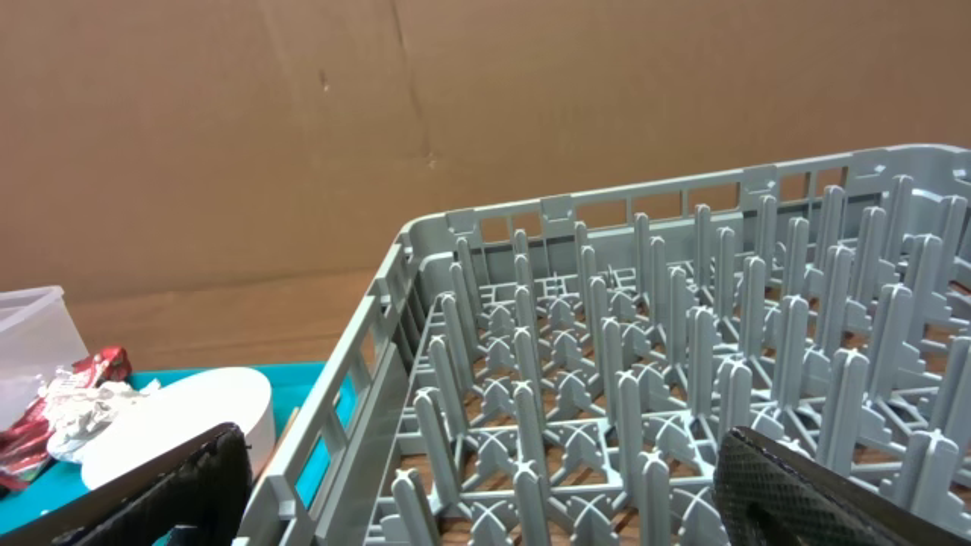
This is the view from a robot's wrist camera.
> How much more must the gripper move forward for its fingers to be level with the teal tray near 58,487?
19.5 centimetres
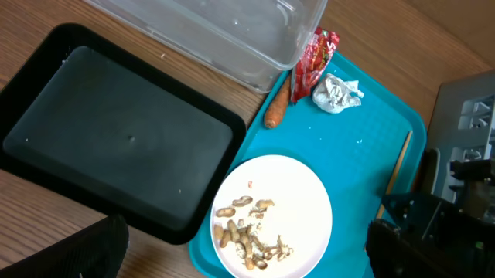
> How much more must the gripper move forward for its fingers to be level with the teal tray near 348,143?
31.7 centimetres
